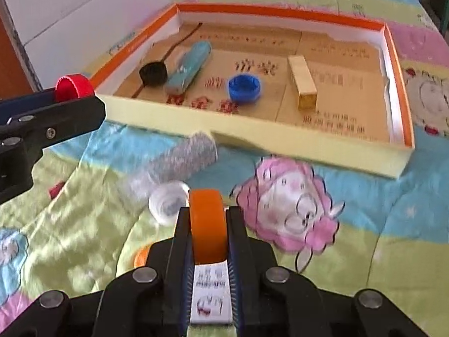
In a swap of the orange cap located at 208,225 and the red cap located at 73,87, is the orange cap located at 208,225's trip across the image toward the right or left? left
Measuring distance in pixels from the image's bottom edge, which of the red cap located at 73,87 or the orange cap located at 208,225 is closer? the orange cap
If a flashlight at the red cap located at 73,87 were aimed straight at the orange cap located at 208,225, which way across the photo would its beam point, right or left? right
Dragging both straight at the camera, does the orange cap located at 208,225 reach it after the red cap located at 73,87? no
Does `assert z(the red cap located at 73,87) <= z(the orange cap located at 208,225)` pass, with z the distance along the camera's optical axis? no
